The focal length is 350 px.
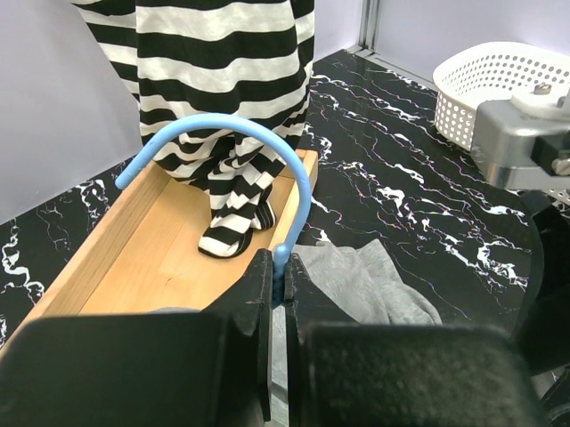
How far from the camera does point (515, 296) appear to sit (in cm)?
39.3

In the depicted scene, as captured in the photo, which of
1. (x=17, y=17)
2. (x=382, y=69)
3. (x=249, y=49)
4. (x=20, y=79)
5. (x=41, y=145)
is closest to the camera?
(x=249, y=49)

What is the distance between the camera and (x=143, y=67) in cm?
28.8

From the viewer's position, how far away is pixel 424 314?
358mm

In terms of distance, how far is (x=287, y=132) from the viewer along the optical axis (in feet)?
1.210

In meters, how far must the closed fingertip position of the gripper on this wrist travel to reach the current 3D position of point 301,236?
0.316

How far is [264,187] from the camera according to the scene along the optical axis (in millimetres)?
403

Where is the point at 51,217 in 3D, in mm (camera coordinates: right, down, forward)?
(-353, 1, 517)

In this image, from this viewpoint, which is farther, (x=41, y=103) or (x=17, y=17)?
(x=41, y=103)

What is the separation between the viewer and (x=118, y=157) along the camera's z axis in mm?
577

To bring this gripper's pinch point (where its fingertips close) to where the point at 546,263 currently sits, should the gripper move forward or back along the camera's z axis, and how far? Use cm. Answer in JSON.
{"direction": "forward", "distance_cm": 2.1}

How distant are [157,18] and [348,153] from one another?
368 mm

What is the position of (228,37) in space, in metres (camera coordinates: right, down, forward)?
(-0.040, -0.123, 0.236)

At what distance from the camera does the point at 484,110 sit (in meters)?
0.140

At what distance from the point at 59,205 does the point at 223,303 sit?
55.7 cm

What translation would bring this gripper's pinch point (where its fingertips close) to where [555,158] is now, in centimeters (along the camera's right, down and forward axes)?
(8.9, -3.8, -3.8)

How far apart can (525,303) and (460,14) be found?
25.09 inches

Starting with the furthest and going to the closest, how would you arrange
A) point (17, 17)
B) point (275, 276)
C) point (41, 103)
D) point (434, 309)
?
1. point (41, 103)
2. point (17, 17)
3. point (434, 309)
4. point (275, 276)

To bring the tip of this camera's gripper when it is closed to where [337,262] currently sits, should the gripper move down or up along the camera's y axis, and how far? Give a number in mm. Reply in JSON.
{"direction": "down", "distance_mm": 31}

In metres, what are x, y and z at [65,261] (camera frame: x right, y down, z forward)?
(-0.299, 0.061, 0.465)

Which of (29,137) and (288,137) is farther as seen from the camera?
(29,137)

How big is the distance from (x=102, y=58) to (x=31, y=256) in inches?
11.46

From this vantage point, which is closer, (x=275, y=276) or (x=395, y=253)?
(x=275, y=276)

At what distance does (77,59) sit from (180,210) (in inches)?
9.45

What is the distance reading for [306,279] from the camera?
0.110m

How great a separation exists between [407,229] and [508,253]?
0.404 ft

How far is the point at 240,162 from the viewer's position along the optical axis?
0.341m
